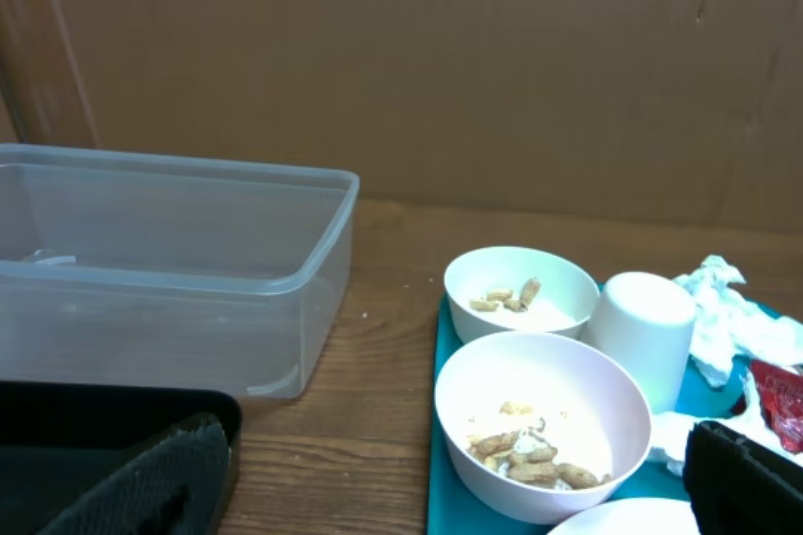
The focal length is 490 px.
The straight-line distance between the gripper tips and the white napkin at x=735, y=332 is 36.5 centimetres.
In its own frame, the gripper should go toward the teal tray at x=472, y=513 by 0.8 centimetres right and 15.5 centimetres down.
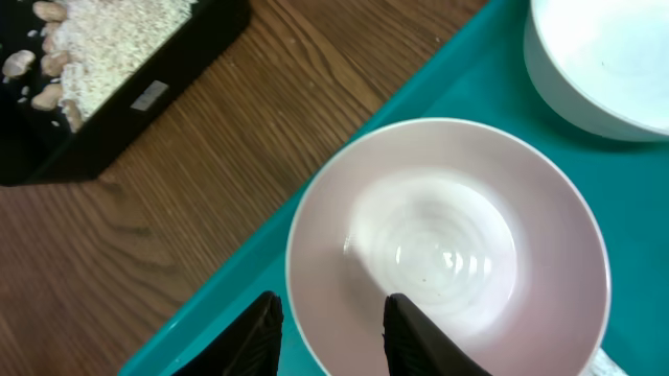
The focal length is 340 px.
The straight-line distance between the gripper tips and the white bowl at x=444, y=218 is 9.1 centimetres.
In its own frame, the gripper should go toward the teal tray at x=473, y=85 by 7.6 centimetres right and 4.5 centimetres up.
